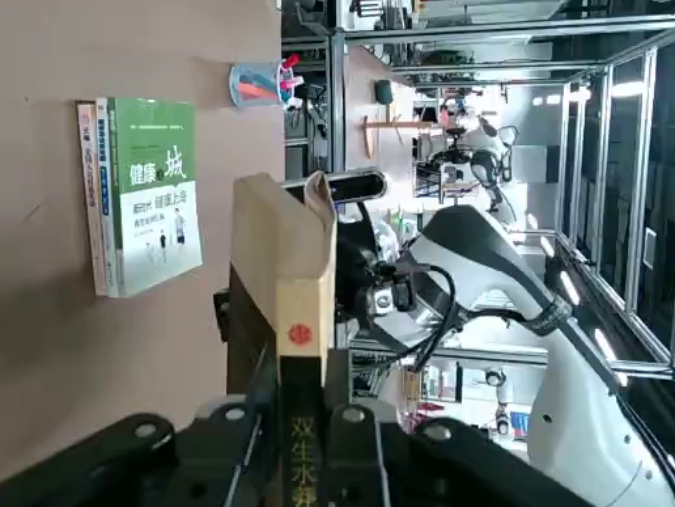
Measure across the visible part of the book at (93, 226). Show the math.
Physical size ≈ 22.7 cm
Edge pixels: (86, 103), (98, 294)
Size in pixels = √((98 − 86)² + (294 − 103)²) = 191 px
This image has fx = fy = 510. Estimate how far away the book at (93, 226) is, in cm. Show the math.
Distance = focal length × physical size ÷ size in pixels = 510 × 22.7 ÷ 191 = 60.6 cm
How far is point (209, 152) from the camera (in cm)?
88.2
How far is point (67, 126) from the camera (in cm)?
56.5
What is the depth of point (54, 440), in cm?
55.5
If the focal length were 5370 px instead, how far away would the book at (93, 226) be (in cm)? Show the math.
Distance = focal length × physical size ÷ size in pixels = 5370 × 22.7 ÷ 191 = 638.2 cm
